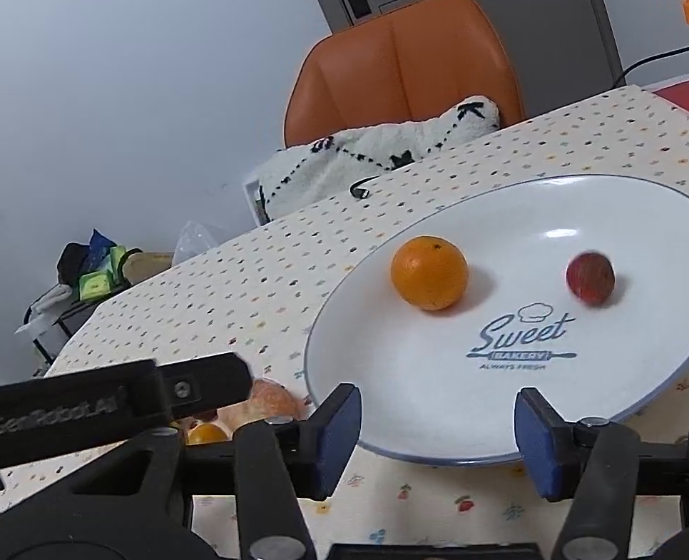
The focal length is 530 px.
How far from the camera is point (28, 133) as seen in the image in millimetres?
1803

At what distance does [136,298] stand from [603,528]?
0.624 meters

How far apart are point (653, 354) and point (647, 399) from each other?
0.179 feet

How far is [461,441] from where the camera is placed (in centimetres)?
21.2

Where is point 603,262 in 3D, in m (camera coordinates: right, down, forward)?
(0.123, -0.008, 0.233)

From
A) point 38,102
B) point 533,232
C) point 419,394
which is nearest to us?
point 419,394

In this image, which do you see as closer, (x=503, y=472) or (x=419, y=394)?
(x=503, y=472)

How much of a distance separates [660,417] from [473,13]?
822 mm

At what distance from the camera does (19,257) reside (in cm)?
206.8

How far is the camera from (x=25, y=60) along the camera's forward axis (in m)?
1.664

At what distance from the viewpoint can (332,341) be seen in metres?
0.275

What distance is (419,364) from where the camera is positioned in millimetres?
270

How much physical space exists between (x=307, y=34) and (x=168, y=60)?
49.4 centimetres

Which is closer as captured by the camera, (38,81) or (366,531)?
(366,531)

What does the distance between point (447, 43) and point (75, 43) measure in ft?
4.860

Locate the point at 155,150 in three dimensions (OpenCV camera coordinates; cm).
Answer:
(-70.1, -45.9, 182.6)

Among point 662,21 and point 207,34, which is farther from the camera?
point 207,34

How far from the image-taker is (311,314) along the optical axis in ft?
1.249

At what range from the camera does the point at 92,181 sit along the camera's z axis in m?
1.891

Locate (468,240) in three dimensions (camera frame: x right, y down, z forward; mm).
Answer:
(75, -24, 317)

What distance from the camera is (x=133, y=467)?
0.085 meters

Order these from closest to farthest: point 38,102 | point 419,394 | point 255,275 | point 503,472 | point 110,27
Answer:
1. point 503,472
2. point 419,394
3. point 255,275
4. point 110,27
5. point 38,102

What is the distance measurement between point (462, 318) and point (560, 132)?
276 mm
